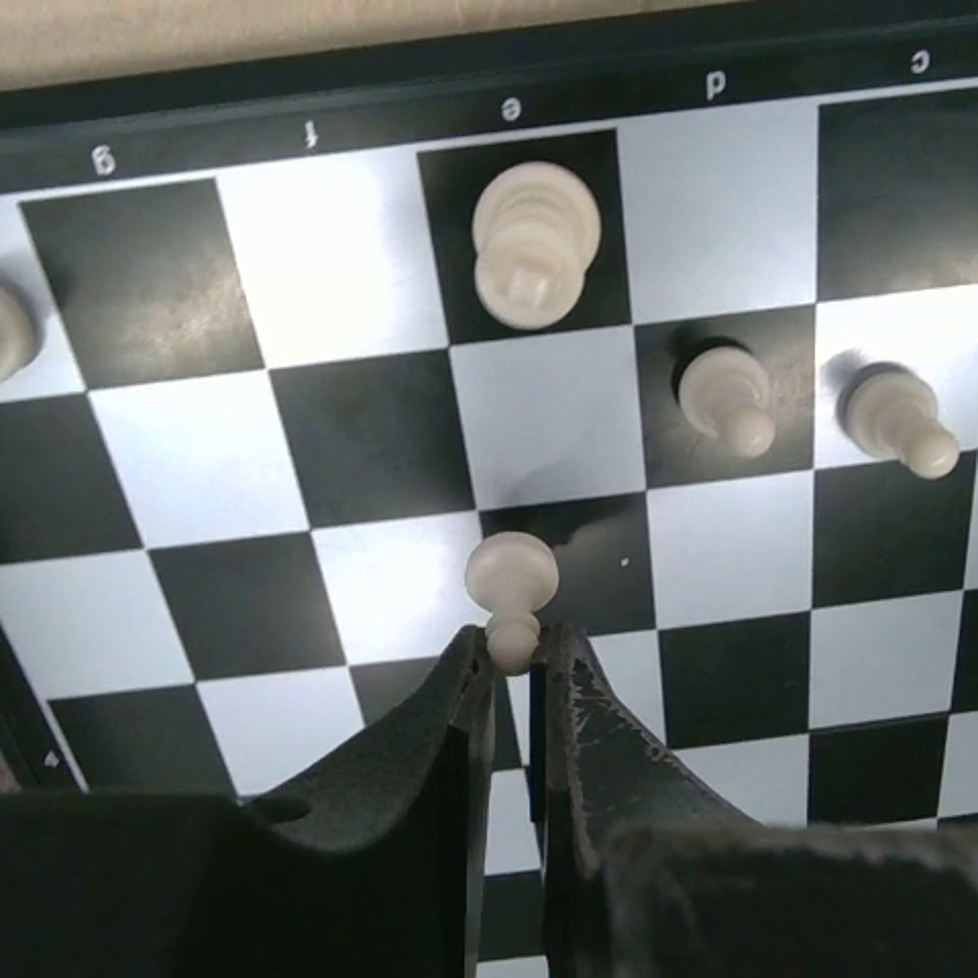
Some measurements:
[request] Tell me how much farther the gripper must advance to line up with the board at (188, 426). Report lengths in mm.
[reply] Looks like 31 mm.
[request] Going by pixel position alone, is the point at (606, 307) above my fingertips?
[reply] Yes.
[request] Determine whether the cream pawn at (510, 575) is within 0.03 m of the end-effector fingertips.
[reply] yes
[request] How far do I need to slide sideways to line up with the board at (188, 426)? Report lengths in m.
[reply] That's 0.06 m to the left.
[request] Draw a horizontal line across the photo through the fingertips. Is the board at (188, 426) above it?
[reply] Yes.
